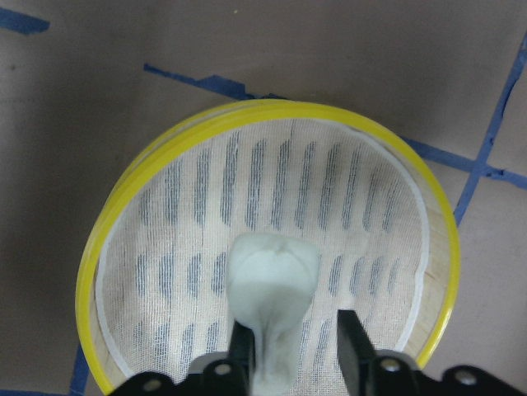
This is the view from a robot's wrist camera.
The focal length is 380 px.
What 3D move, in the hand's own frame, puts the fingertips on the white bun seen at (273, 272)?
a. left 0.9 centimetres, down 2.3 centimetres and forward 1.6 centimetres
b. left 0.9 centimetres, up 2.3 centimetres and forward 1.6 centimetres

b.

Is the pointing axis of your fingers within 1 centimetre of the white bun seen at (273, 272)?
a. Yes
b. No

b.

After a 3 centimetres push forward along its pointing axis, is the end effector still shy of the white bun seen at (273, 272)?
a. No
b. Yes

a.

